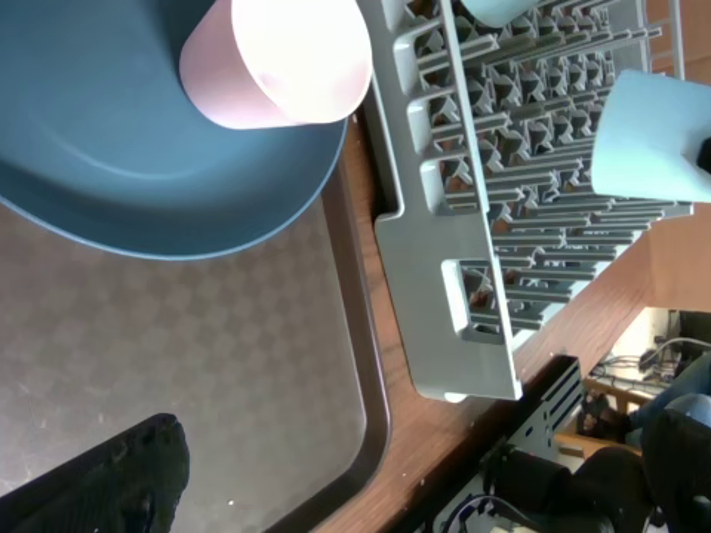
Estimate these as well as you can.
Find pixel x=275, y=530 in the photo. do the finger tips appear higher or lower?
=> Higher.
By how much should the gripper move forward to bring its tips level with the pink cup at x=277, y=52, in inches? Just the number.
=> 6.3
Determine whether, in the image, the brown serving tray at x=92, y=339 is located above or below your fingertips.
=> Above.
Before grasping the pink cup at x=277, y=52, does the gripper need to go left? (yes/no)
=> Yes.
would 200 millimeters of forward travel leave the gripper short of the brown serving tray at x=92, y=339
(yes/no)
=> No.
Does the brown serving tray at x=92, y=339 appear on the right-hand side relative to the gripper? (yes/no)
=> No.
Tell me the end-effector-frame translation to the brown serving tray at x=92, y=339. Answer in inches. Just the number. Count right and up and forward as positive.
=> [-6.2, -2.5, 4.9]
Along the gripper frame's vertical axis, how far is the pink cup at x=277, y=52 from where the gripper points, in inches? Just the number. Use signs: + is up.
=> 2.5
